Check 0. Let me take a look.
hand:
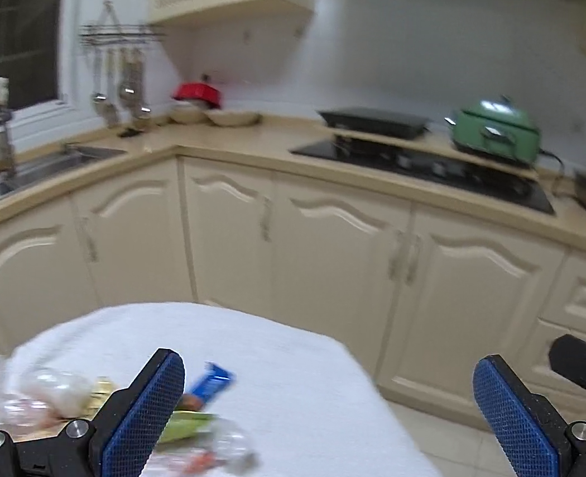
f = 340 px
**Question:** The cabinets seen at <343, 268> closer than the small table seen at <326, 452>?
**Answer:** No.

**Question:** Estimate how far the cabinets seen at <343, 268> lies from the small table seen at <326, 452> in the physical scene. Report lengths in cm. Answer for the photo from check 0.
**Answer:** Around 87.1 centimetres.

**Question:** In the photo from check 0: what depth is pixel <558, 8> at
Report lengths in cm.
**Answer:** Around 88.1 centimetres.

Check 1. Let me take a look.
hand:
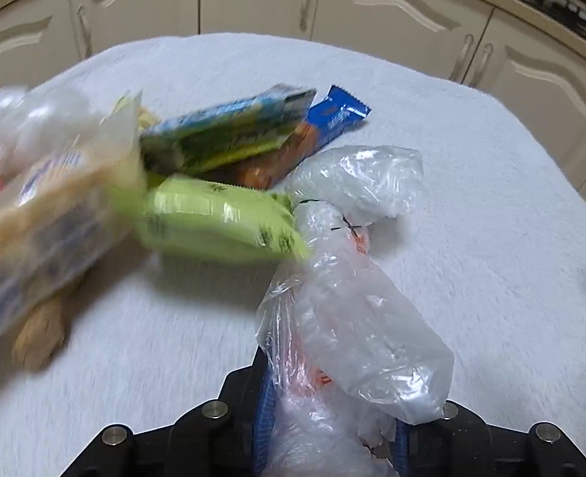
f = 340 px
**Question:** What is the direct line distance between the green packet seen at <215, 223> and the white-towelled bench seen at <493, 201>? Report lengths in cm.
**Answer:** Around 18.9 centimetres.

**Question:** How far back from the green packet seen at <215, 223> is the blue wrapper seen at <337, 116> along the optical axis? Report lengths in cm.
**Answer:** Around 10.8 centimetres.

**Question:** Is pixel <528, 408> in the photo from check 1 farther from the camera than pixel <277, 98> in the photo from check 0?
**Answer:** No.

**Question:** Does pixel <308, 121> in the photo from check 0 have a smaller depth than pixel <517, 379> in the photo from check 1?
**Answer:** No.

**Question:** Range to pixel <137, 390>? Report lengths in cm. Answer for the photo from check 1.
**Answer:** Around 13.6 centimetres.

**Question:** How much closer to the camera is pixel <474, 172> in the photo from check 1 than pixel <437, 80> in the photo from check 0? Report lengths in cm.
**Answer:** 103.1 centimetres.

